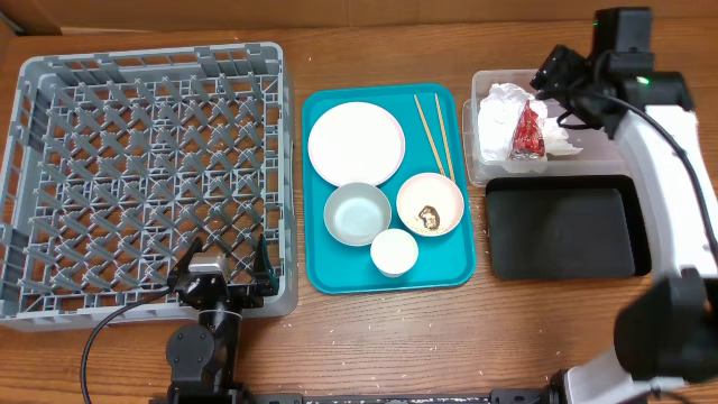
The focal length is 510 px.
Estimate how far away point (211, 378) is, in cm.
61.7
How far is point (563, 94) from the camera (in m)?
0.703
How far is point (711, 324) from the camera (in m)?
0.462
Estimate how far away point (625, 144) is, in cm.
52.9
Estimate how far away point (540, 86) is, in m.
0.726
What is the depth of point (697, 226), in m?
0.447
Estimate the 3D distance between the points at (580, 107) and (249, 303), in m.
0.518
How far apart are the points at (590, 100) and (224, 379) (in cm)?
56.4
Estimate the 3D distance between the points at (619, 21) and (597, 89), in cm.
8.4
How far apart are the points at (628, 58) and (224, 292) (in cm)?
57.0
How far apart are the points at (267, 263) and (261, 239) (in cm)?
3.6
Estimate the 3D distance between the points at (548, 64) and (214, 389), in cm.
61.1
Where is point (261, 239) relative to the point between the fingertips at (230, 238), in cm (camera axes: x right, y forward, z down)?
5.0, -1.8, 0.0
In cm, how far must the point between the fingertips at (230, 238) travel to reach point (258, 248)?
5.9
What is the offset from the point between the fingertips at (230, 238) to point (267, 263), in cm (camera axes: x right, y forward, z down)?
5.8, -1.3, 3.5
